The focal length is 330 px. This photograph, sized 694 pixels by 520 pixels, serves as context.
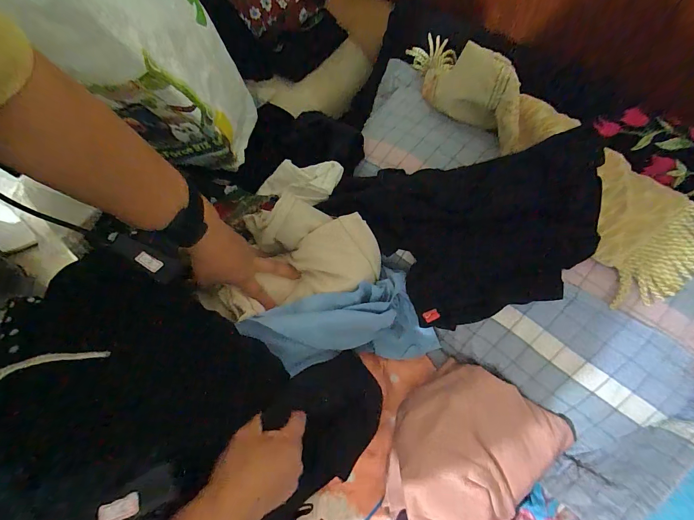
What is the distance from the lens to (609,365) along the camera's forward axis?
0.394 metres

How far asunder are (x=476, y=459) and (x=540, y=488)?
10.2 cm

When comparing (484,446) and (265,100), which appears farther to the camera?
(265,100)

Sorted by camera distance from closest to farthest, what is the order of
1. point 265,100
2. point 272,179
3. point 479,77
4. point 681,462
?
point 681,462
point 479,77
point 272,179
point 265,100

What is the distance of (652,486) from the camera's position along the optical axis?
13.08 inches

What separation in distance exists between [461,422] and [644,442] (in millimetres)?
195

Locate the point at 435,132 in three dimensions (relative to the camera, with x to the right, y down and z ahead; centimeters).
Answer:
(13.6, -19.6, 50.6)

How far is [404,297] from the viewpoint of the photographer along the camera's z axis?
475mm

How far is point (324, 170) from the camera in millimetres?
503

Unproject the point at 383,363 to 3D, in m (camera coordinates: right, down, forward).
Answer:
(0.056, 0.160, 0.509)

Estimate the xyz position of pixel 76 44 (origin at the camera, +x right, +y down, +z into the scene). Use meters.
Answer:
(-0.247, -0.197, 0.302)

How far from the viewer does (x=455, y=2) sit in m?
0.718

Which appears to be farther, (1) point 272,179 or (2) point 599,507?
(1) point 272,179

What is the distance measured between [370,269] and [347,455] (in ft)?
0.840

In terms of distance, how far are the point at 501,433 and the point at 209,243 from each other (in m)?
0.411

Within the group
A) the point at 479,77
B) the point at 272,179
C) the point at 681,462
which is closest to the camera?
the point at 681,462

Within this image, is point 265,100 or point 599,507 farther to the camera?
point 265,100

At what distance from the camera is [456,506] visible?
15.54 inches

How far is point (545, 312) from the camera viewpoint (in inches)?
16.26

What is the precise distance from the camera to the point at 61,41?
0.298m

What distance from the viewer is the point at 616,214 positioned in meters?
0.415

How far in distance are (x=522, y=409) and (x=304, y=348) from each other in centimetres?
28.7

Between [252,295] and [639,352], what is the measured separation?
0.479 m
